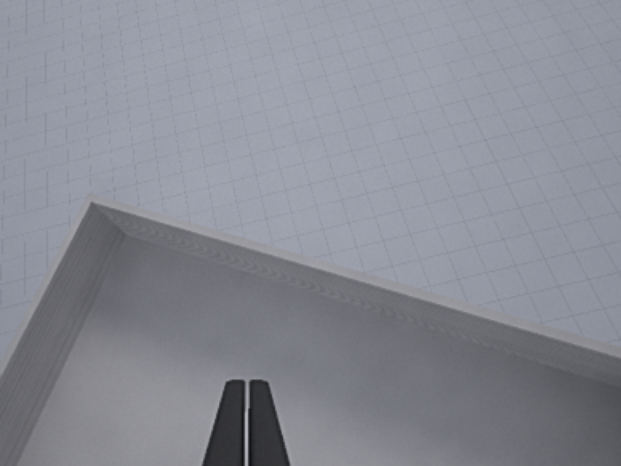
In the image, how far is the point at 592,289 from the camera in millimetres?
240

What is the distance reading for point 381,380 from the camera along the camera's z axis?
224 millimetres

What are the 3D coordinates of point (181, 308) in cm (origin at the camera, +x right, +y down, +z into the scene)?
(-6.7, 3.8, 23.7)

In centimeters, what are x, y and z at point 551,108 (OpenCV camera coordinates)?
(12.7, -6.9, 27.6)

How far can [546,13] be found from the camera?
30.0 centimetres

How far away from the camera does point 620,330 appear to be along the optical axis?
0.23 metres

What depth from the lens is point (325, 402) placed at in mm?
221

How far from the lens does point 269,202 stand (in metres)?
0.26

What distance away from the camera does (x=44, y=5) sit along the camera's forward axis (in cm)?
32.5

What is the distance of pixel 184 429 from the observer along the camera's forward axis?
8.55 inches
